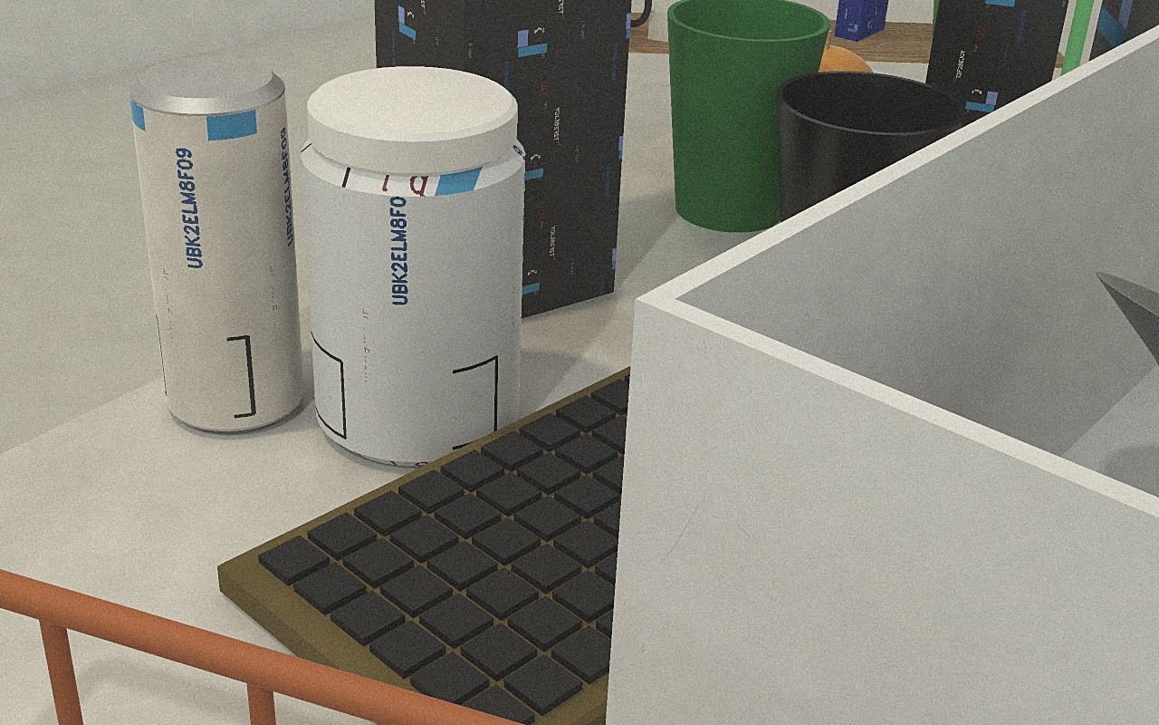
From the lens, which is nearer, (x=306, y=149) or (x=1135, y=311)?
(x=1135, y=311)

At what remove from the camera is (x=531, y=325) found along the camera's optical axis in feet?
2.062

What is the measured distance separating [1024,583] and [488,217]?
27.6 cm

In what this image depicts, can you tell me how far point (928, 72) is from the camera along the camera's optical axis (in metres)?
0.713

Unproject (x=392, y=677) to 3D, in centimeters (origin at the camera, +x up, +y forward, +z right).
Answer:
(-9.1, 41.1, -5.4)

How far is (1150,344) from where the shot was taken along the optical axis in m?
0.350

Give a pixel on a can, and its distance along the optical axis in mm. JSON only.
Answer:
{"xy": [220, 240], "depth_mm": 498}

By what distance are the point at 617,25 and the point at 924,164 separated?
265mm

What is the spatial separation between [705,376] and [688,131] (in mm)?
443

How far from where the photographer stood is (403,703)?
0.280 metres

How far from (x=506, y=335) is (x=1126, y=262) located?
0.230m

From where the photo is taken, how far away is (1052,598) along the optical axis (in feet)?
0.801

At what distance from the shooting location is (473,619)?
430 mm

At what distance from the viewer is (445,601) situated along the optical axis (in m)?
0.436

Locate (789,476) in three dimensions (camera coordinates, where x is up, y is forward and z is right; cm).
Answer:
(-2.2, 27.4, 4.0)

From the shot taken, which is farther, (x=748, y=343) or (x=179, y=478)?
(x=179, y=478)

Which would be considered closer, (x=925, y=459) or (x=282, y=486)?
(x=925, y=459)

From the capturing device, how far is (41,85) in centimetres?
261.4

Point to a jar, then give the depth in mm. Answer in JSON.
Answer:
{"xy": [414, 260], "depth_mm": 480}
